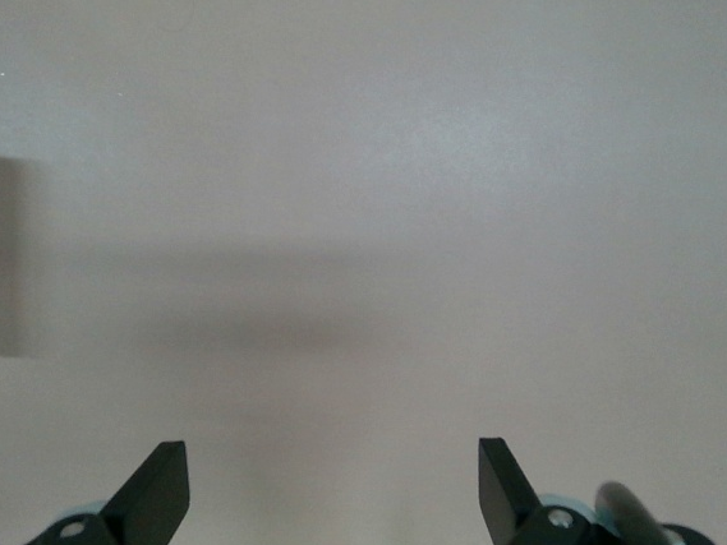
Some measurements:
The estimated depth of the surface at (385, 169) from the camera is 58 centimetres.
The estimated depth of the surface at (26, 393) from the camera is 64 centimetres.
The estimated depth of the surface at (602, 194) from the camera is 58 centimetres.
The estimated depth of the surface at (640, 292) from the camera is 60 centimetres.
The estimated depth of the surface at (35, 520) from the camera is 68 centimetres.
The estimated depth of the surface at (373, 230) from the camera is 59 centimetres.
